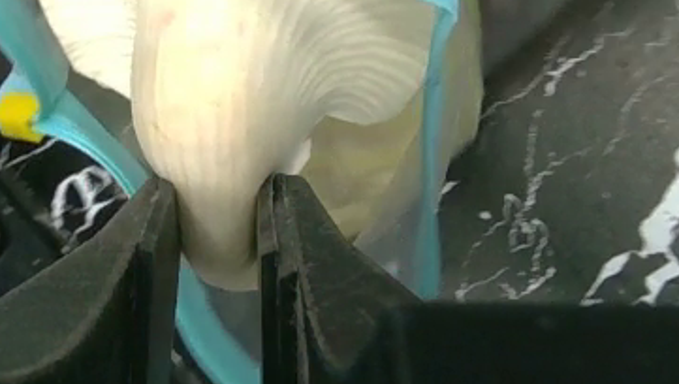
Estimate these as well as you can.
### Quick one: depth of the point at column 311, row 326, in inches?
approx. 3.1 in

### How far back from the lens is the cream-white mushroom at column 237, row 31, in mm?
approx. 131 mm

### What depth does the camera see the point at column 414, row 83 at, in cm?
approx. 14.7 cm

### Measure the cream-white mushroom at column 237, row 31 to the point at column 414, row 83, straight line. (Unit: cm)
approx. 3.5 cm

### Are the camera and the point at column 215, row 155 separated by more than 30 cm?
no

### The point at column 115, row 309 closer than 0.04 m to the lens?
no

